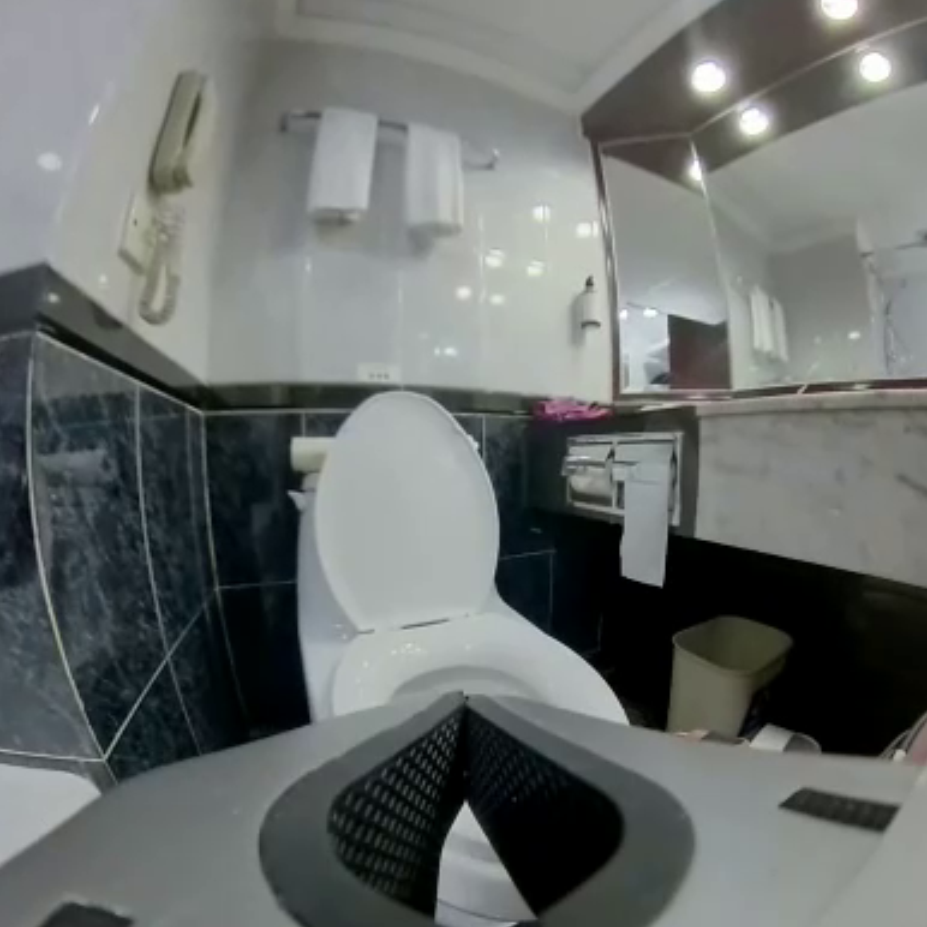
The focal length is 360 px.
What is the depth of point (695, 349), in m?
1.04
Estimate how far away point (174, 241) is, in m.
0.34
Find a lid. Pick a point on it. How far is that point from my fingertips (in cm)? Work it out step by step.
Where the fingertips would meet: at (493, 679), depth ~ 11.0 cm
Lid: at (404, 493), depth ~ 68.8 cm
Ahead = object depth - fingertip depth = 68.8 - 11.0 = 57.8 cm
Right of the fingertips ~ -13.0 cm
Down from the fingertips ~ -9.0 cm
Total distance = sqrt(ahead**2 + right**2 + down**2) = sqrt(57.8**2 + (-13.0)**2 + (-9.0)**2) = 59.9 cm
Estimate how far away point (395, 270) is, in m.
0.82
